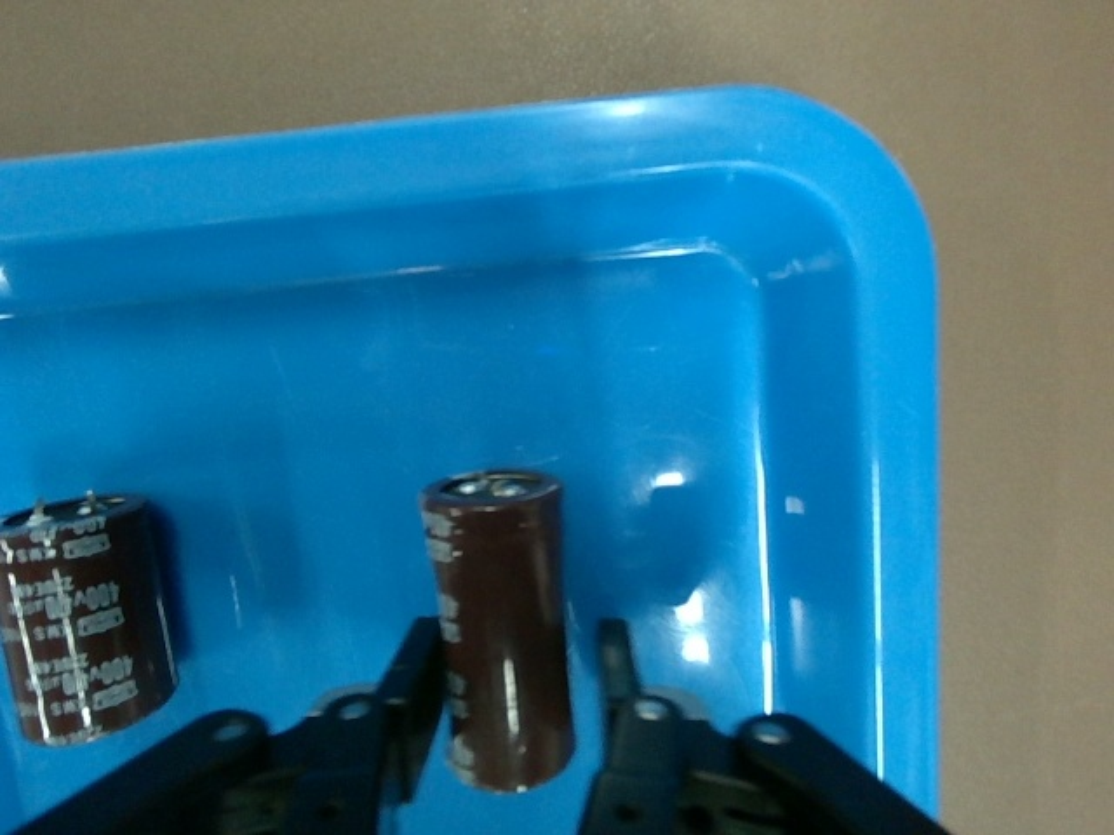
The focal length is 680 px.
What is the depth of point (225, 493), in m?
0.157
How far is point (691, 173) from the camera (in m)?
0.116
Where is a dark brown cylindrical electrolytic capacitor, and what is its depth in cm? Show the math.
Position in the image: (493, 522)
Edges: (443, 634), (562, 628)
Apparent span = sqrt((562 - 443)**2 + (634 - 628)**2) = 119 px
Real span ~ 2.3 cm
Distance from the camera = focal length * real span / apparent span = 680 * 2.3 / 119 = 13.1 cm
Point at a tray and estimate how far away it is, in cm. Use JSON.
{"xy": [658, 300], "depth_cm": 14.8}
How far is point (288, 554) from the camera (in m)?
0.159
